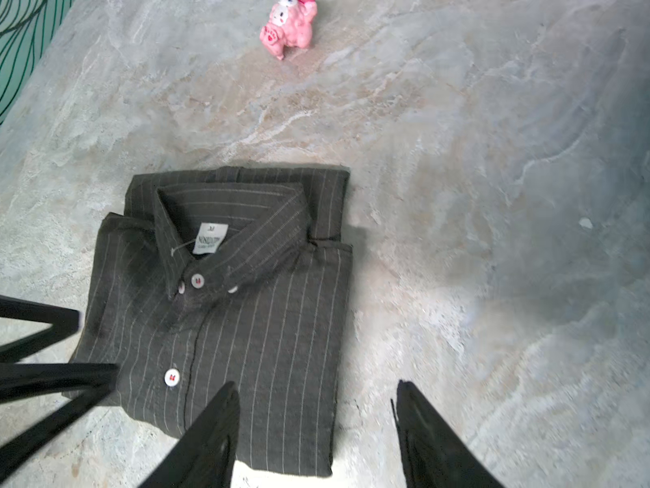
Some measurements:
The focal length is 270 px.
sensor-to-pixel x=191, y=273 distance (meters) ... 0.236
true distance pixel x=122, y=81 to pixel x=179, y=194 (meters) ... 0.261
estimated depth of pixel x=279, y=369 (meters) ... 0.207
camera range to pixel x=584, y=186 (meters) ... 0.230
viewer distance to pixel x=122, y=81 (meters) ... 0.392
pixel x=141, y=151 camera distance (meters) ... 0.350
